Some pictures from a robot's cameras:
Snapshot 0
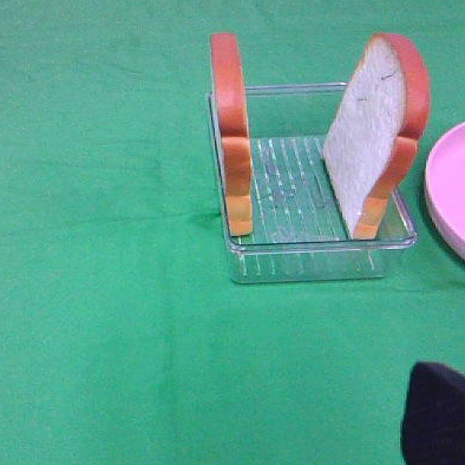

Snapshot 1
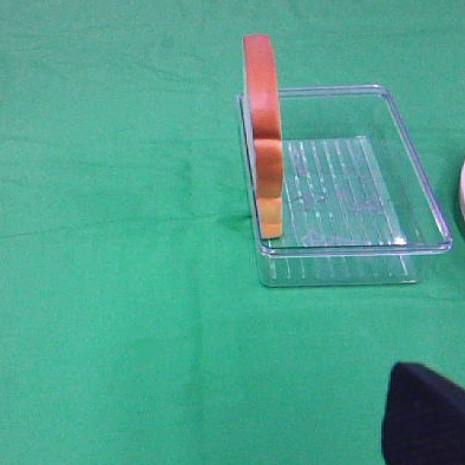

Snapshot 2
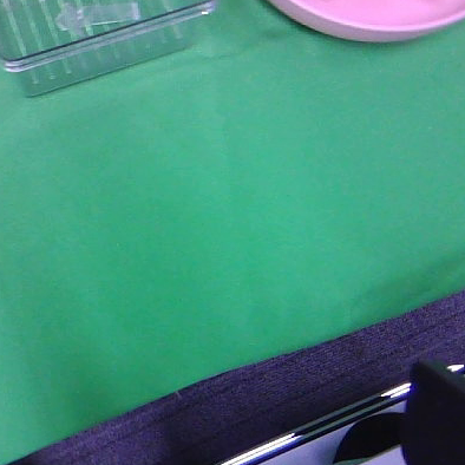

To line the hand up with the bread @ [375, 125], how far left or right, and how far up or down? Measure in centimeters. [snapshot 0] 15.4 cm right / 0.8 cm up.
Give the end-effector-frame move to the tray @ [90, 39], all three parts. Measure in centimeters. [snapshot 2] 4.3 cm left / 6.8 cm up / 26.0 cm forward.
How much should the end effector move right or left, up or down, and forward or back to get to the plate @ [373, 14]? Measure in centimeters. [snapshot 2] 14.0 cm right / 8.3 cm up / 32.1 cm forward.
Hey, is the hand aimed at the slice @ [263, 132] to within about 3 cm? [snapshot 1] No.
